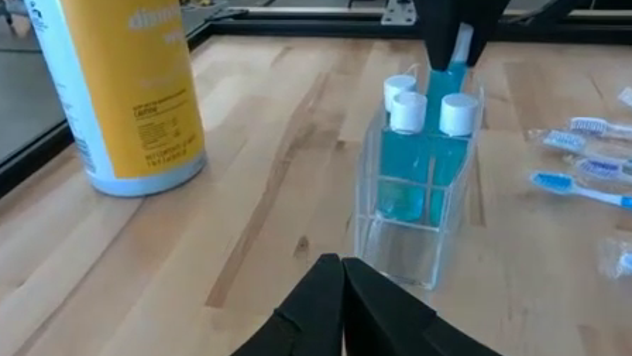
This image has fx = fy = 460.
Give me the direct distance from the toothbrushing station at pixel <415, 242> to the white lid at pixel <408, 113>. In centimetres, please.
10.0
Find the distance between the spot at pixel <484, 291> and the spot at pixel <76, 351>. In centimetres, please.
27.6
Quick sanity check: the spot at pixel <140, 9> more than 13 cm out from the camera? Return a boolean.
true
Estimate how far from the lens the white lid at pixel <408, 113> is. In centimetres, please.
31.2
camera to the spot at pixel <374, 262> distance pls
In centimetres, please.
33.6
What's the distance to the toothbrushing station at pixel <415, 242> from the camera position in centimetres?
34.9
Is it more than 19 cm from the camera to the spot at pixel <402, 298>? Return a boolean.
false
How much larger is the depth of the spot at pixel <278, 180> than that of the spot at pixel <484, 291> in centimetres?
11.2
